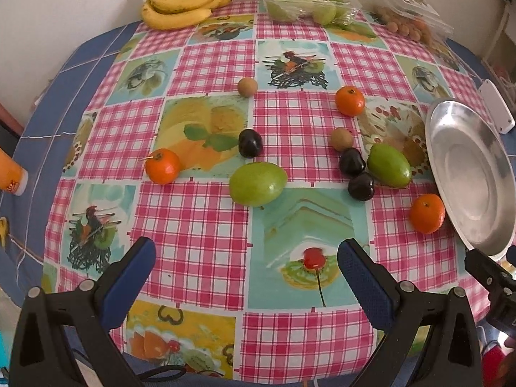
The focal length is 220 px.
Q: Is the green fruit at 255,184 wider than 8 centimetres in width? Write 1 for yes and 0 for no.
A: 0
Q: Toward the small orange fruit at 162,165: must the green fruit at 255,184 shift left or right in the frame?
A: Left
